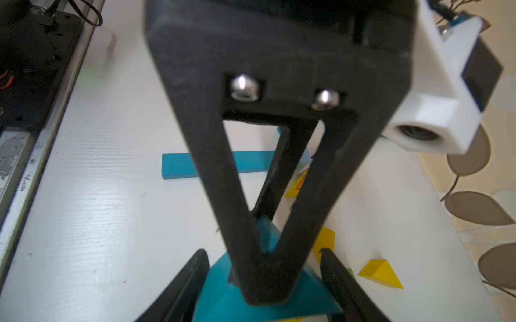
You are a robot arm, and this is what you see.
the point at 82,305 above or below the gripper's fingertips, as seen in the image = below
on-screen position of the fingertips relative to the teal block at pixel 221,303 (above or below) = above
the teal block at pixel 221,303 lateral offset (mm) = 16 left
